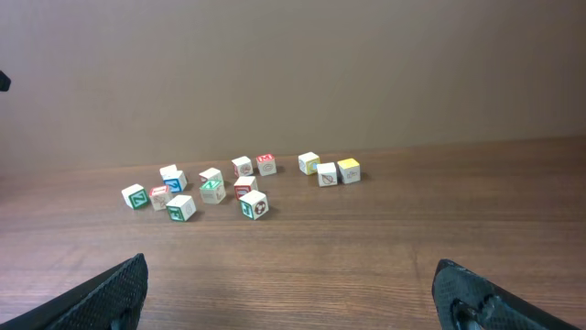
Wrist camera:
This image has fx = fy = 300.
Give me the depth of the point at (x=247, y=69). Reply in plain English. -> Maybe 57.9 cm.
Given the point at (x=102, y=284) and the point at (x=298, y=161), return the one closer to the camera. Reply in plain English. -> The point at (x=102, y=284) is closer.
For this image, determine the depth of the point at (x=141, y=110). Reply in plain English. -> Its depth is about 64.8 cm.
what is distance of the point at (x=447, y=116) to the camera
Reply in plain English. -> It's 57.4 cm away.
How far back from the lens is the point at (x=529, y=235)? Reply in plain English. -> It's 34.4 cm away.
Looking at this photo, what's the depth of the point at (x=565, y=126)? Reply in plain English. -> It's roughly 55.3 cm from the lens.
